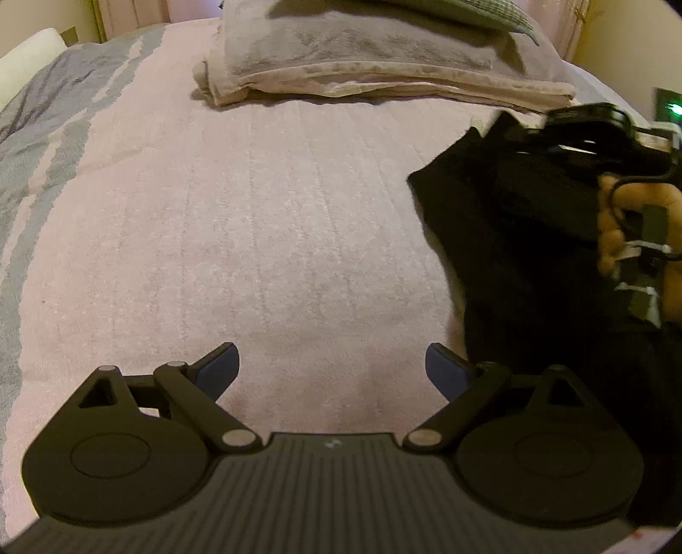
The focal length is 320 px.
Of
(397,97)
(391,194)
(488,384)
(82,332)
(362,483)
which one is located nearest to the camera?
(362,483)

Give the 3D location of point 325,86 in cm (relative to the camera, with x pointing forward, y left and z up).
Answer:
(41.6, 2.2, 28.8)

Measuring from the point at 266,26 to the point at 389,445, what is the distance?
20.77 inches

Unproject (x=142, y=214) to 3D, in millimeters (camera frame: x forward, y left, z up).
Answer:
(293, 214, 69)

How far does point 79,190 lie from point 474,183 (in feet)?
1.646

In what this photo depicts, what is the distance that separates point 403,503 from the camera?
44mm

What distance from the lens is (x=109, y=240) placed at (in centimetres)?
27.2

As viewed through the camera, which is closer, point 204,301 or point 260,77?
point 204,301

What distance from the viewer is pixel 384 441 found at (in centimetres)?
6.2

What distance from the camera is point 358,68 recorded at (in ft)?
1.310

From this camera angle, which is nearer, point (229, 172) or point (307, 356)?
point (307, 356)

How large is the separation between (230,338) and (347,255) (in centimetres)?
12.1

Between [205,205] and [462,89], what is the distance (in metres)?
0.457

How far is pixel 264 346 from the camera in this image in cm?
22.6

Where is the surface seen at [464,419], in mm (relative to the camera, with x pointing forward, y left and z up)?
(69, -31, -35)

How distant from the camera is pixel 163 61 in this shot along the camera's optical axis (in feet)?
1.754

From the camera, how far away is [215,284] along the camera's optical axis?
0.828 ft

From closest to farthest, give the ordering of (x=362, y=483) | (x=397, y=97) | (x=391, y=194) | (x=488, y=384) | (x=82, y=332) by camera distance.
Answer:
(x=362, y=483) → (x=488, y=384) → (x=82, y=332) → (x=391, y=194) → (x=397, y=97)

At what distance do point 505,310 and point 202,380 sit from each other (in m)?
0.229

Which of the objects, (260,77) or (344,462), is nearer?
(344,462)

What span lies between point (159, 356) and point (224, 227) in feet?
0.442

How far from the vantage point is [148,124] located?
1.311ft

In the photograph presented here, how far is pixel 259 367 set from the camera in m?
0.217
